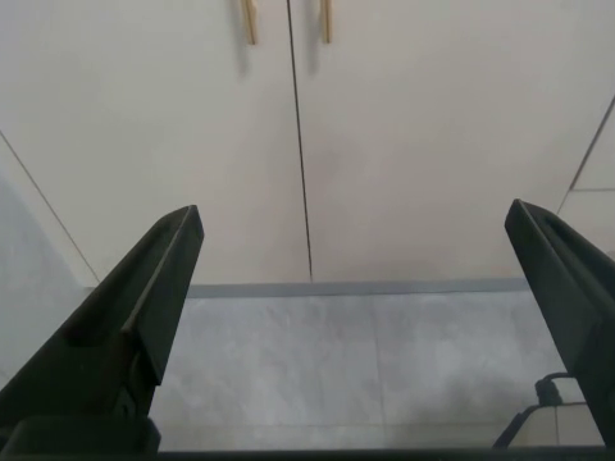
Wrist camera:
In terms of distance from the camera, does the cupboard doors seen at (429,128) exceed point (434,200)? nope
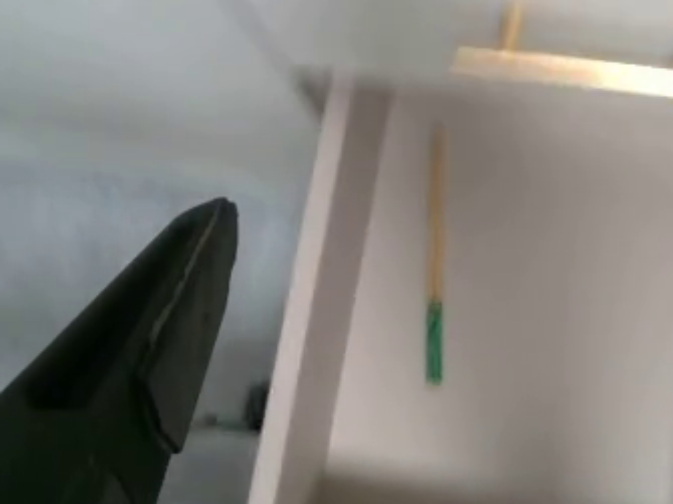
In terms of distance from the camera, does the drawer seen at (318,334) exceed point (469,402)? nope
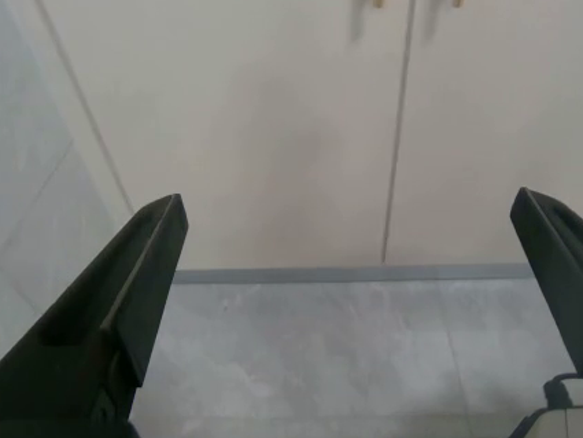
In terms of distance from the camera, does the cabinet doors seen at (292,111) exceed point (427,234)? nope
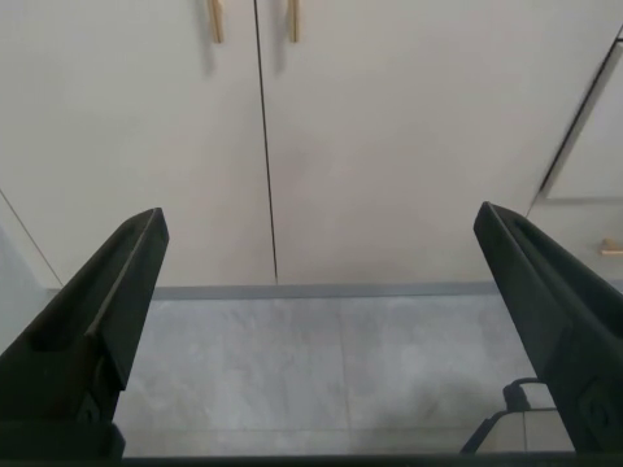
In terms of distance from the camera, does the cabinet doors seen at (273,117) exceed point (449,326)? nope
